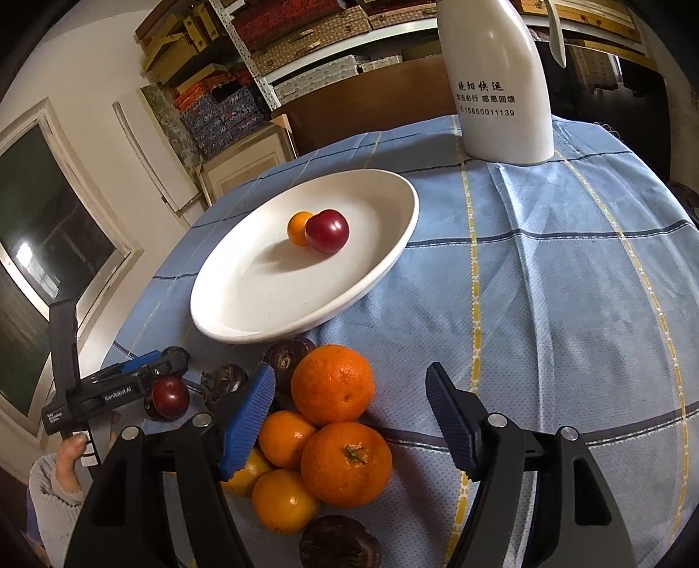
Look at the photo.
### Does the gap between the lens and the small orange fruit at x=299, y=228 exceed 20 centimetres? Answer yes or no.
Yes.

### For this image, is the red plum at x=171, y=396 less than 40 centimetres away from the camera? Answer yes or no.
Yes.

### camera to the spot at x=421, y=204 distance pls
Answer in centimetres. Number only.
27.3

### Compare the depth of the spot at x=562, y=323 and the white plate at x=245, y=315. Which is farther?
white plate at x=245, y=315

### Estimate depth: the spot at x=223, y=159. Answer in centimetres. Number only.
116.5

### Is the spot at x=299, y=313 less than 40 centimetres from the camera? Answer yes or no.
Yes.

